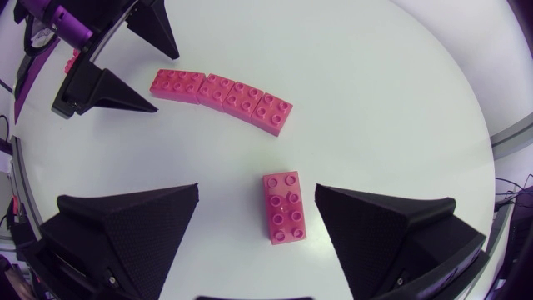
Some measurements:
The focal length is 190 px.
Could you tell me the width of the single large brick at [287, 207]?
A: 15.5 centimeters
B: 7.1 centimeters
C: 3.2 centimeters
C
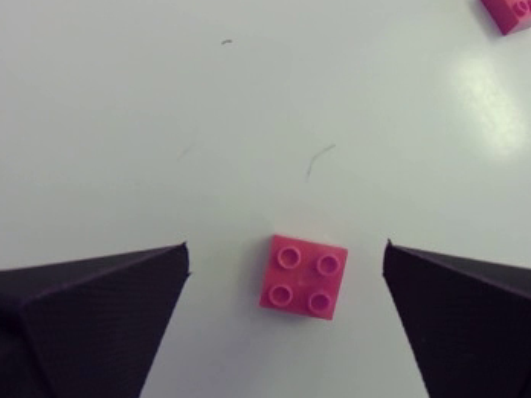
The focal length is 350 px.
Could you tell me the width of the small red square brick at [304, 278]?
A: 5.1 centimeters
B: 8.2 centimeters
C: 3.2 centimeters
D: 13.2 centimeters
C
